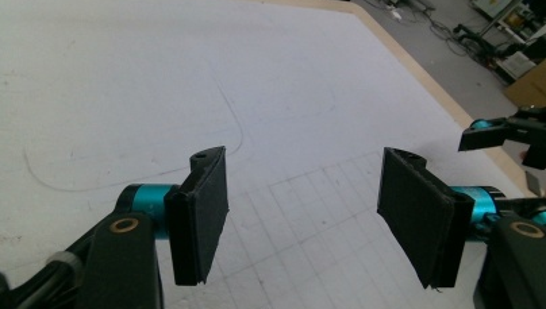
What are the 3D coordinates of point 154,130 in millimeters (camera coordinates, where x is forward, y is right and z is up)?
(217, -87, 18)

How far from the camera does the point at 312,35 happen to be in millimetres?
402

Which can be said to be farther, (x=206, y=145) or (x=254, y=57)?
(x=254, y=57)

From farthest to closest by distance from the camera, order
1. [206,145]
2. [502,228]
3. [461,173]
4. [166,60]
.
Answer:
[461,173] > [166,60] > [206,145] > [502,228]

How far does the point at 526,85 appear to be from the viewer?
2.376 meters

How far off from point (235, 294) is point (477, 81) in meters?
2.966

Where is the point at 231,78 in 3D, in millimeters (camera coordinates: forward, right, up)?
(285, -40, 73)

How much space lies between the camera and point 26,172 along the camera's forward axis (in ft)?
0.552

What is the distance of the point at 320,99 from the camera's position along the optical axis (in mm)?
321

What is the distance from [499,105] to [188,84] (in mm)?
2813

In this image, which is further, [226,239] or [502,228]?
[226,239]

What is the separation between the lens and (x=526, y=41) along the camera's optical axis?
2954 millimetres

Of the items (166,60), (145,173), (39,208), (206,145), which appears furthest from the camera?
(166,60)

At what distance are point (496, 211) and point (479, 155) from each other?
0.377m

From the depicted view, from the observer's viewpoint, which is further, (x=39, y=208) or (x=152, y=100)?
(x=152, y=100)

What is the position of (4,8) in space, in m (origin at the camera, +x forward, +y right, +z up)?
(0.232, -0.210, 0.114)

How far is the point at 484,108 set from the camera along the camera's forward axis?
2.167m

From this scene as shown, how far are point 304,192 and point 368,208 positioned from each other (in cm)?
6.1

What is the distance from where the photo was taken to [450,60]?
2.522 metres

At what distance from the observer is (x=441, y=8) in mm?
3406

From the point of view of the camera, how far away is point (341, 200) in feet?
0.810

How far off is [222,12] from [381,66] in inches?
9.35

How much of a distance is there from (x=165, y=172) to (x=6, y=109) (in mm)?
104
